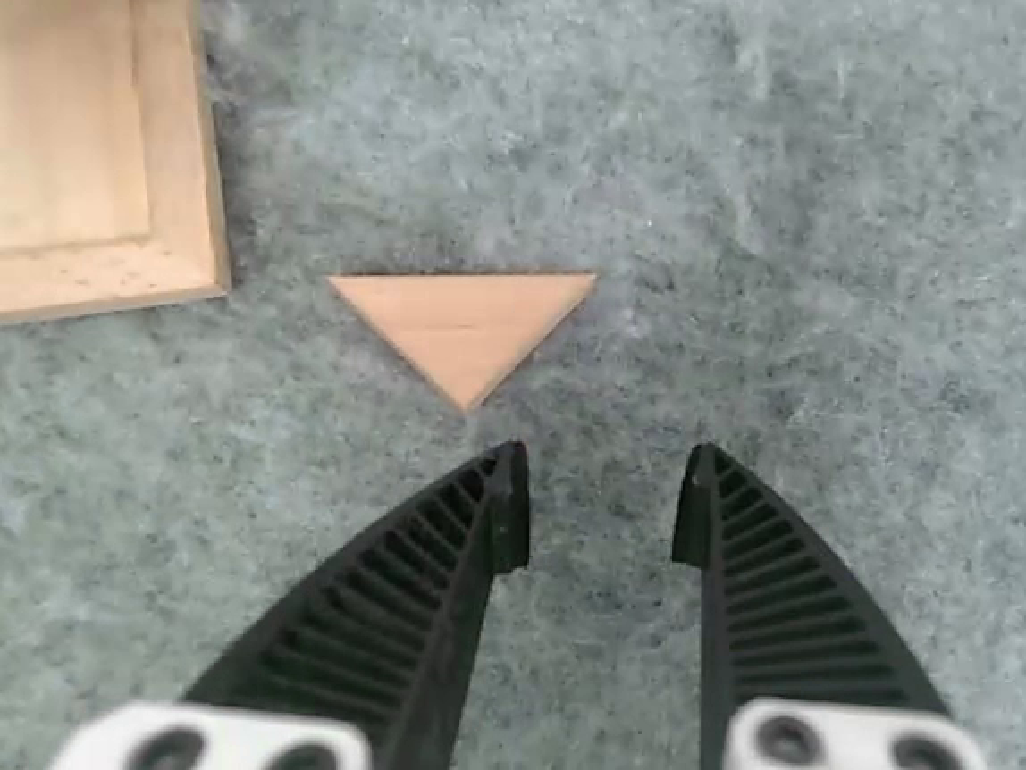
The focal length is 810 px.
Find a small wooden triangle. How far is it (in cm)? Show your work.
Position in the image: (462, 326)
Edges: (462, 273), (464, 409)
Size in the image = √((464 - 462)² + (409 - 273)²) = 136 px
Real size ≈ 2.5 cm
Distance = focal length × real size / size in the image = 810 × 2.5 / 136 = 14.9 cm
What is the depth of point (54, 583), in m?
0.14
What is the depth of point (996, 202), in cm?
17.5
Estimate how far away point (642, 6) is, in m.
0.17
